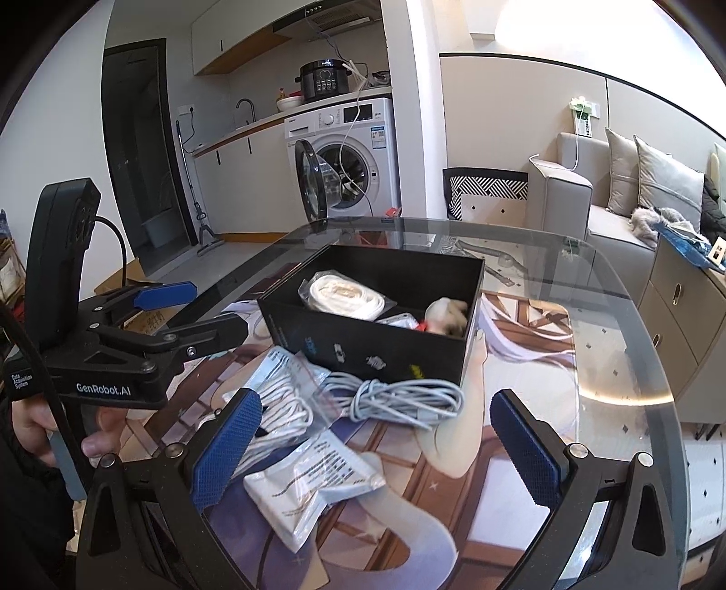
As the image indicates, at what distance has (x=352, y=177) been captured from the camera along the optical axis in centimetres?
127.6

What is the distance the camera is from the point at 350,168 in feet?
4.093

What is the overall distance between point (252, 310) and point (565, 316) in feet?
1.309

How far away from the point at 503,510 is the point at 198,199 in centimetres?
266.1

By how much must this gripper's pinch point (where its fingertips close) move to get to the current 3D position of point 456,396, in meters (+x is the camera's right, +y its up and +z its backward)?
(0.054, -0.019, -0.050)

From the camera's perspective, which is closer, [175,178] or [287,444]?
[287,444]

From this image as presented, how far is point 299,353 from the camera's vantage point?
9.25 inches

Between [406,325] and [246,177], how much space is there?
197.6 cm

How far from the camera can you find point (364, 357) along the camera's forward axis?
212 millimetres

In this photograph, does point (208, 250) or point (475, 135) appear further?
point (208, 250)

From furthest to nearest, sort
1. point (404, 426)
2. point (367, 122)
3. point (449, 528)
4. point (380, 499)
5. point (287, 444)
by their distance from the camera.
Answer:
1. point (367, 122)
2. point (404, 426)
3. point (287, 444)
4. point (380, 499)
5. point (449, 528)

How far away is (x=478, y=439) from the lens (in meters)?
0.180

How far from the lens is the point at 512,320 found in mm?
280

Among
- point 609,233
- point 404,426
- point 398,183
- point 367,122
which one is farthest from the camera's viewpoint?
point 398,183

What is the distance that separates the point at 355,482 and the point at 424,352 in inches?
3.79

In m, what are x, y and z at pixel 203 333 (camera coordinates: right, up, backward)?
(-0.091, -0.010, -0.126)

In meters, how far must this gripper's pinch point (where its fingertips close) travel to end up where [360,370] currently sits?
0.094

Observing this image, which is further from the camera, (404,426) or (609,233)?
(609,233)

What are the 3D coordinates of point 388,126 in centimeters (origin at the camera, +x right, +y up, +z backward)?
(5.6, 85.0, -104.9)

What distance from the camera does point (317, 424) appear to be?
18.3 cm

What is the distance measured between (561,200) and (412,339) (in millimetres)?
941

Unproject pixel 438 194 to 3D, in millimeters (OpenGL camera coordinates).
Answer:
(347, 670, -1428)

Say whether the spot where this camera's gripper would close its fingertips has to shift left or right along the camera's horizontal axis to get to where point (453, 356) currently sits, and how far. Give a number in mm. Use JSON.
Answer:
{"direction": "right", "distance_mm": 49}

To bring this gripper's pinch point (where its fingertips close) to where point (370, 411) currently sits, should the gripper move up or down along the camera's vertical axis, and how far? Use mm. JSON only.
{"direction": "down", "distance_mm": 33}

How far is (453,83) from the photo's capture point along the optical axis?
3.843ft

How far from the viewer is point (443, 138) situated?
1.356 meters

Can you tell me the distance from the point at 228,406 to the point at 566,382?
25.4 centimetres
